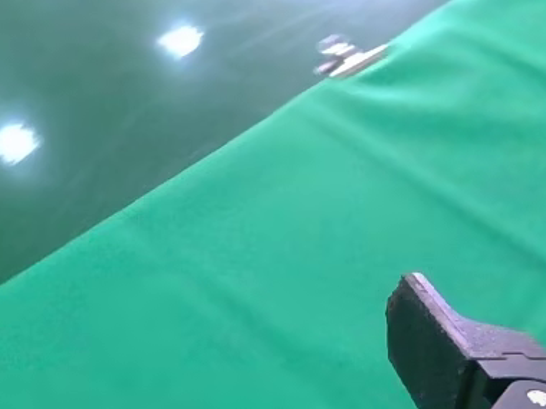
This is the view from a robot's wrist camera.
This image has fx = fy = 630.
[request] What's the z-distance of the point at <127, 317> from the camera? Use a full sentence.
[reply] From the lens, the point at <127, 317> is about 50.2 centimeters away.
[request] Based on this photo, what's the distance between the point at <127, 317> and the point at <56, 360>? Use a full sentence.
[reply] The segment joining the point at <127, 317> and the point at <56, 360> has a length of 6.8 centimeters.
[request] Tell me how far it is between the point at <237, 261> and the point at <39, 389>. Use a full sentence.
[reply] The vector from the point at <237, 261> to the point at <39, 389> has a length of 20.4 centimeters.
